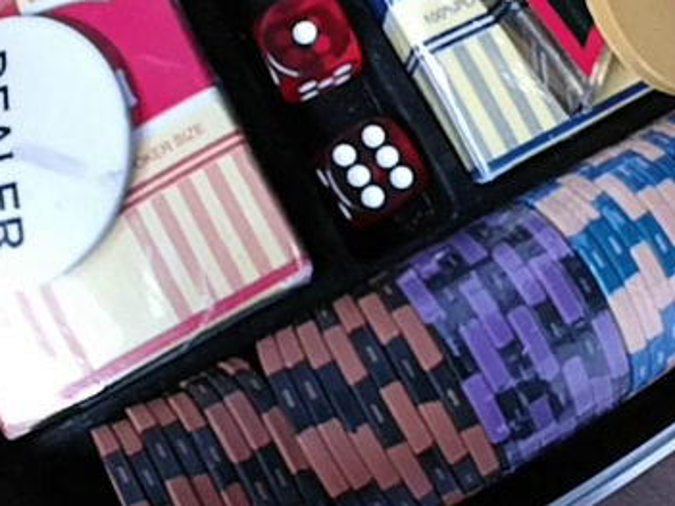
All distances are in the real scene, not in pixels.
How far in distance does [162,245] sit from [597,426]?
0.257ft

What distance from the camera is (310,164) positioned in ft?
0.373

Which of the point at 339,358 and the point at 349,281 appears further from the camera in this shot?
the point at 349,281

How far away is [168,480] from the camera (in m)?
0.090

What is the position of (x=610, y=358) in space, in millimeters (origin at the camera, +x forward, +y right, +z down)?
(89, 40, 16)

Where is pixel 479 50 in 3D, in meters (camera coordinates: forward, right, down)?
(0.105, 0.024, -0.034)

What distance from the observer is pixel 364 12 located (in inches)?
4.36

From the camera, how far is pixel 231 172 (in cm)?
10.4

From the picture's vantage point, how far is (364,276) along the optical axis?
4.34 inches

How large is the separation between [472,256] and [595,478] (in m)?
0.045

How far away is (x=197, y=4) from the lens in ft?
0.369

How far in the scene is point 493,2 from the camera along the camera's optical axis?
102mm

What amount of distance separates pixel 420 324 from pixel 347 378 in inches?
0.49

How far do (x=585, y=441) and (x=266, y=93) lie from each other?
83 millimetres

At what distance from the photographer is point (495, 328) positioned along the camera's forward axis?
0.088 meters

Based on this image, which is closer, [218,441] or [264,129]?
[218,441]

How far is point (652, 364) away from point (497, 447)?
0.091 feet

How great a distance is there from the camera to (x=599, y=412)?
0.306ft

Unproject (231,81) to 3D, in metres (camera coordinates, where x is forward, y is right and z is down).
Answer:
(0.113, -0.019, -0.030)
